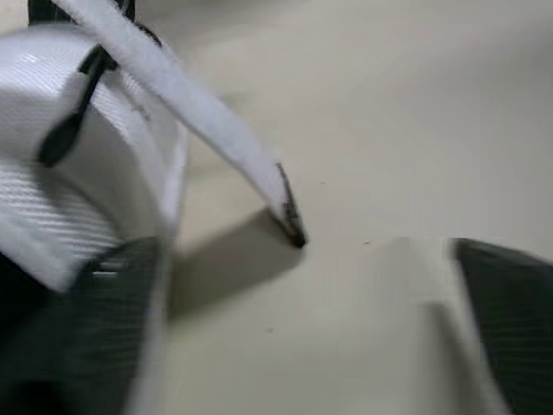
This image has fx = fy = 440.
Can you estimate how far the spot at pixel column 283, row 241 is from the spot at pixel column 197, row 235? Report lengths in meters.
Answer: Around 0.027 m.
i need the depth for the spot at pixel column 400, row 386
Report lengths in meters.
Answer: Around 0.097 m.
What depth would a depth sensor at the camera report for the spot at pixel column 197, row 235? Report lengths in meters.
Answer: Around 0.132 m.
what's the real distance the spot at pixel column 34, row 19 to the spot at pixel column 400, row 386
Report lengths in meters.
Answer: Around 0.155 m.
I want to know how far the spot at pixel column 323, row 275 is from the camera. Report lengths in meters.
Answer: Around 0.118 m.
What's the distance between the spot at pixel column 91, row 324 and the spot at pixel column 323, row 275? Report lengths in meters.
Answer: Around 0.068 m.
Depth of the spot at pixel column 200, row 189 from the viewer? Report lengths in meters.
Answer: Around 0.143 m.
farther from camera: the spot at pixel column 34, row 19 than the spot at pixel column 91, row 324? Yes or no?
Answer: Yes.
